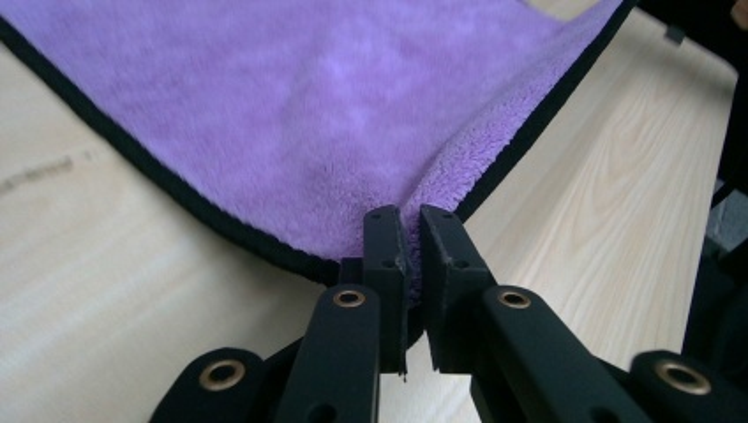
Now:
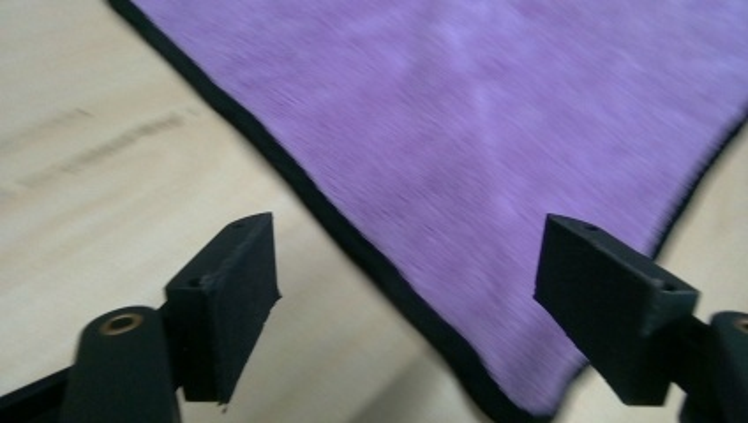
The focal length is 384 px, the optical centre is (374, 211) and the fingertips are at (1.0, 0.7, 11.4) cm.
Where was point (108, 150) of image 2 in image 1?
out of view
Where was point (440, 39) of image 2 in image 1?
[324, 71]
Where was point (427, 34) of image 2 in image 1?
[313, 66]
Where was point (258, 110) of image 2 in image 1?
[140, 130]
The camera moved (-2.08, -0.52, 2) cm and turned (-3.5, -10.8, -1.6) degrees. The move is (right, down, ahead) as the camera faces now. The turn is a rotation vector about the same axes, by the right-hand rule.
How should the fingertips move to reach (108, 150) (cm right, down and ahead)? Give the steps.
Match in image 1: out of view, so can't triangulate
Estimated depth ≈ 15.6 cm
Right of the camera = (x - centre x) · depth / focal length = (108 - 374) · 15.6 / 384 = -10.8 cm
Down from the camera = (y - centre y) · depth / focal length = (150 - 211) · 15.6 / 384 = -2.5 cm
Offset = (right, down, depth) - fingertips = (-10.8, -2.5, 15.6) - (1.0, 0.7, 11.4) = (-11.8, -3.2, 4.2) cm
Would closing now pinch that exact spot? no
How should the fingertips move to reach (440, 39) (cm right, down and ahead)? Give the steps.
Match in image 1: (324, 71)
Lens distortion: small
With the camera's turn undone = (324, 71) rotated by (3.5, 10.8, 1.6) degrees = (401, 44)
Disparity in x = 401 - 440 = -39 px
Pixels from centre = 401 - 374 = 27 px
Depth = (focal length · move right - pixels from centre · move ahead) / disparity = (384 · (-2.08) - 27 · 2) / (-39) = (-798.72 - 54) / (-39) = -852.72 / (-39) = 21.9 cm
Right of the camera = (x - centre x) · depth / focal length = (440 - 374) · 21.9 / 384 = 3.8 cm
Down from the camera = (y - centre y) · depth / focal length = (39 - 211) · 21.9 / 384 = -9.8 cm
Offset = (right, down, depth) - fingertips = (3.8, -9.8, 21.9) - (1.0, 0.7, 11.4) = (2.8, -10.5, 10.5) cm
Would closing now pinch that exact spot? no
